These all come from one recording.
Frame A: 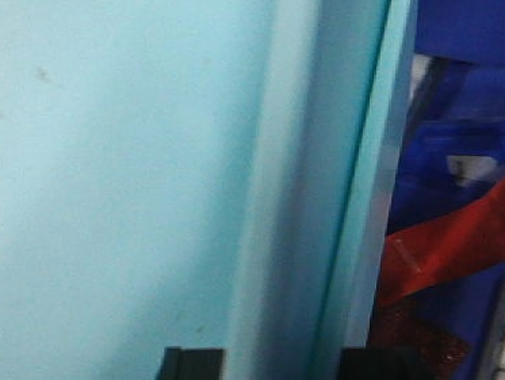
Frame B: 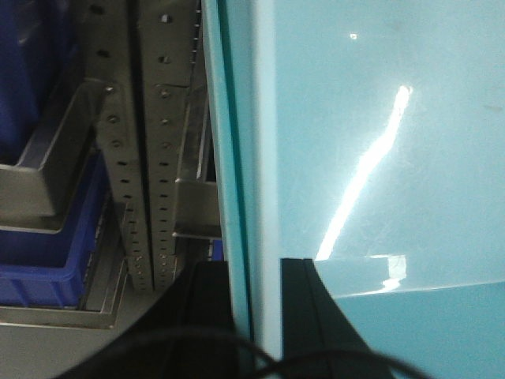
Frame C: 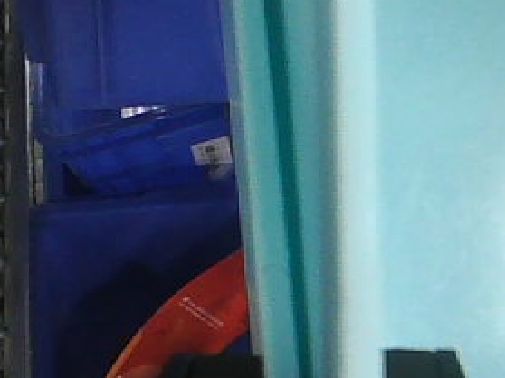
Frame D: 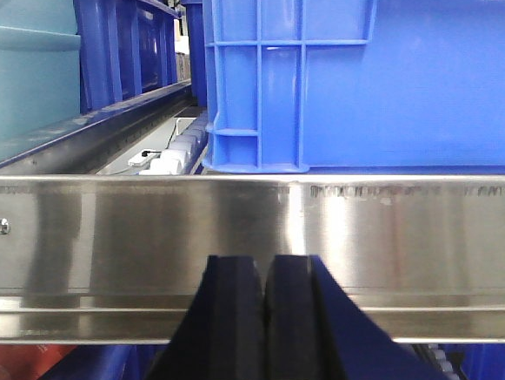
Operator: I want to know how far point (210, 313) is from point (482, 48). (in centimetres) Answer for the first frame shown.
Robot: 47.7
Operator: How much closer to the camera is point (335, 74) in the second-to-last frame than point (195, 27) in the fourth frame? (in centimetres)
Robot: 57.5
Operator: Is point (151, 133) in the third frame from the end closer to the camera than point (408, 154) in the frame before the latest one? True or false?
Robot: false
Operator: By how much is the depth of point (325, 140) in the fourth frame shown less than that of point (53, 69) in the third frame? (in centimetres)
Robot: 19.8
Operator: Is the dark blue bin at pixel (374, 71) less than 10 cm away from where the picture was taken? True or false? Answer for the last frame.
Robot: false
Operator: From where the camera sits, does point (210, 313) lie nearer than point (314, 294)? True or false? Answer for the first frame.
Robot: false
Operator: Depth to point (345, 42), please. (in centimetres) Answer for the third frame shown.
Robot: 9.9
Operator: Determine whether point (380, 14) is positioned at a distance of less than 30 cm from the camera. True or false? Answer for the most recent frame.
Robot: true
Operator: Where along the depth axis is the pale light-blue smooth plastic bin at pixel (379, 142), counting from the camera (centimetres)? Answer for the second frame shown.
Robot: 18.4
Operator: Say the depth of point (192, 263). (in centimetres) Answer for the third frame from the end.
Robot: 9.5
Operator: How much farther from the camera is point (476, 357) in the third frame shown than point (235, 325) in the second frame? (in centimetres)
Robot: 12.5
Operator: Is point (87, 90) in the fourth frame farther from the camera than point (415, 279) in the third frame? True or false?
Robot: true
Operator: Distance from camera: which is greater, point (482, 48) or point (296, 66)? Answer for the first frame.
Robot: point (482, 48)
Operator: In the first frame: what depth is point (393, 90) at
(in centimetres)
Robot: 12.2
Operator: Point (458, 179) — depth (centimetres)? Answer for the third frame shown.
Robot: 19.5
